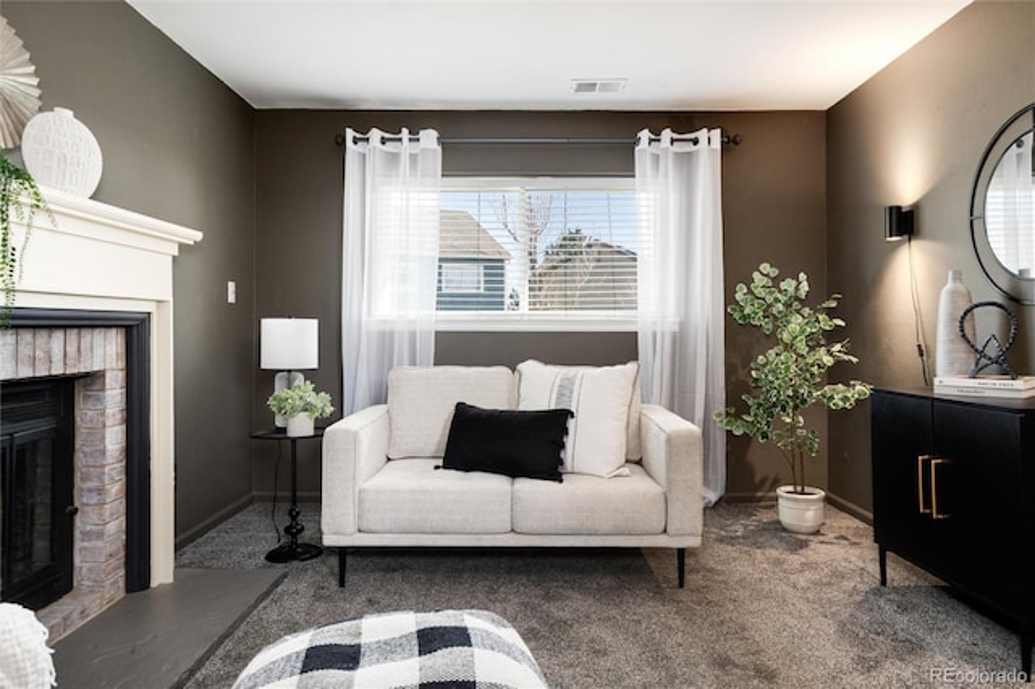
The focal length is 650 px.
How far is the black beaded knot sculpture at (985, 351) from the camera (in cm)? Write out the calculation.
Opposite edges: (976, 302), (976, 377)
True size ≈ 29.3 cm
Size in pixels = 377 - 302 = 75 px
Depth = focal length * true size / size in pixels = 650 * 29.3 / 75 = 253.9 cm
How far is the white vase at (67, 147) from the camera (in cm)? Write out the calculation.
Opposite edges: (62, 107), (62, 192)
True size ≈ 26.9 cm
Size in pixels = 192 - 107 = 85 px
Depth = focal length * true size / size in pixels = 650 * 26.9 / 85 = 205.7 cm
